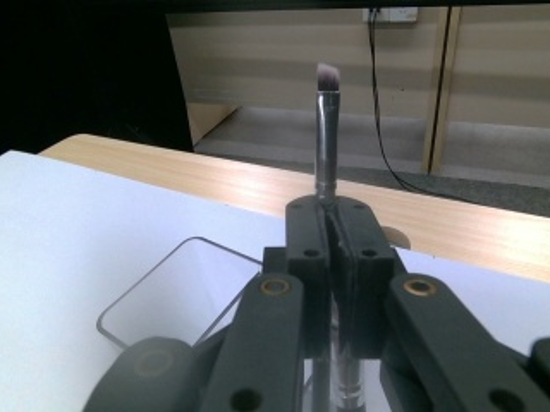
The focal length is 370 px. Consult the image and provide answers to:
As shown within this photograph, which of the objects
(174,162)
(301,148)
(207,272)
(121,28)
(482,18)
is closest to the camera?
(207,272)

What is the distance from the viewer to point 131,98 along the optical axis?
130.5 cm

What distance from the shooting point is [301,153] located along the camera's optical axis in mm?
1747

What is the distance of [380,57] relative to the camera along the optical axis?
1.276 metres

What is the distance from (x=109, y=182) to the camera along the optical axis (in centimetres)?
44.2

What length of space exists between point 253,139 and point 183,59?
0.502 metres

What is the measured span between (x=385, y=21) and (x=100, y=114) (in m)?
0.983

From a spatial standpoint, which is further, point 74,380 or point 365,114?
point 365,114

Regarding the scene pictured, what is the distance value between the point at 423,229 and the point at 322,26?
1.165 metres

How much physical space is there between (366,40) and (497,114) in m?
0.508

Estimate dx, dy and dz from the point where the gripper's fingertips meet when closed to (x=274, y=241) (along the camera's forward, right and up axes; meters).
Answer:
(0.213, -0.014, -0.022)

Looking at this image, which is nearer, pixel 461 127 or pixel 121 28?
pixel 121 28

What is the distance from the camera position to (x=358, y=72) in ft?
4.402

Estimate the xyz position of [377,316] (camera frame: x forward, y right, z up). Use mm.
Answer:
(79, 22, -24)

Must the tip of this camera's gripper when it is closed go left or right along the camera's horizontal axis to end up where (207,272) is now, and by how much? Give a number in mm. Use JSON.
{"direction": "left", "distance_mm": 49}

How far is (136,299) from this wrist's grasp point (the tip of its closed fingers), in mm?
100

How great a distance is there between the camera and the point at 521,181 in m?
1.368

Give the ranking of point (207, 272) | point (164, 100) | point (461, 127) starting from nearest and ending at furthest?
point (207, 272) → point (164, 100) → point (461, 127)

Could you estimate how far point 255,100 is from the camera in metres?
1.623

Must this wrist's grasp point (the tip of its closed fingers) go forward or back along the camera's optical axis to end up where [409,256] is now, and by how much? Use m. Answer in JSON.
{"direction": "forward", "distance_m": 0.176}

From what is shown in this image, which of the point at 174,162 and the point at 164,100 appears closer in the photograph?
the point at 174,162

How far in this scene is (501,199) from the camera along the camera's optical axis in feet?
4.343

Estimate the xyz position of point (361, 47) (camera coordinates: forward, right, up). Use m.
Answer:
(1.281, 0.303, 0.553)

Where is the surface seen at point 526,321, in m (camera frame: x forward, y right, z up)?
(0.231, 0.162, -0.075)

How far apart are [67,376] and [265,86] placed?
56.95 inches

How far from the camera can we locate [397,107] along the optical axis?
1356mm

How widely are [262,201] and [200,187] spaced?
0.281ft
